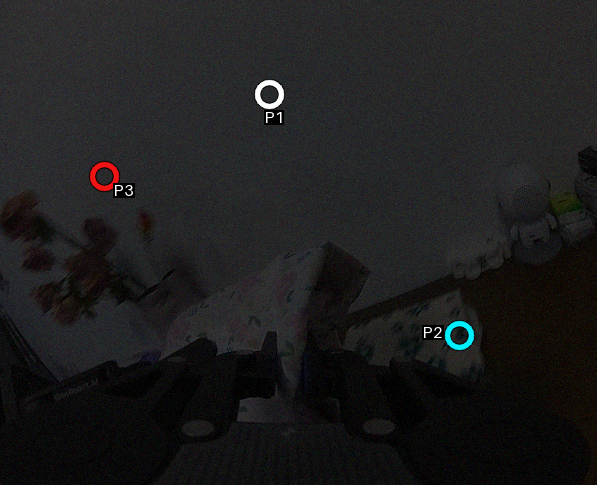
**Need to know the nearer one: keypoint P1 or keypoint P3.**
Keypoint P1

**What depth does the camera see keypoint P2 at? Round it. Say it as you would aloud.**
Twenty-seven centimetres

